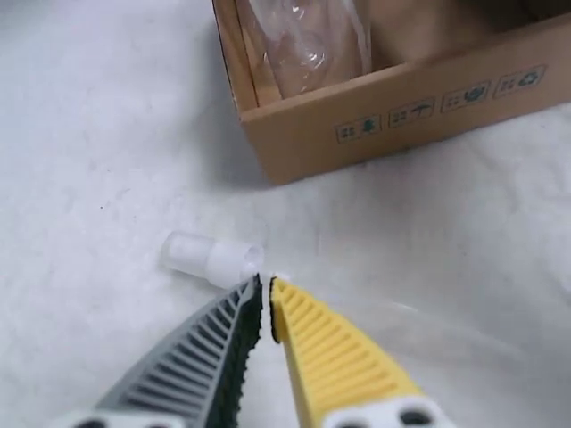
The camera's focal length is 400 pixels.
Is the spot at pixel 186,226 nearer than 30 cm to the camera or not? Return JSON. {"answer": true}
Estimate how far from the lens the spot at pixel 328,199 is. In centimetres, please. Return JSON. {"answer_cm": 19.2}
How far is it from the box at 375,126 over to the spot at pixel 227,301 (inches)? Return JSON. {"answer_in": 4.0}
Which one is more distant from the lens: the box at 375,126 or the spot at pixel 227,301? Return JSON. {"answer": "box at 375,126"}
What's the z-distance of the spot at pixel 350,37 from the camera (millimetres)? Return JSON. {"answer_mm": 230}
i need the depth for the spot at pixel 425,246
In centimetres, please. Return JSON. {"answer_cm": 17.2}
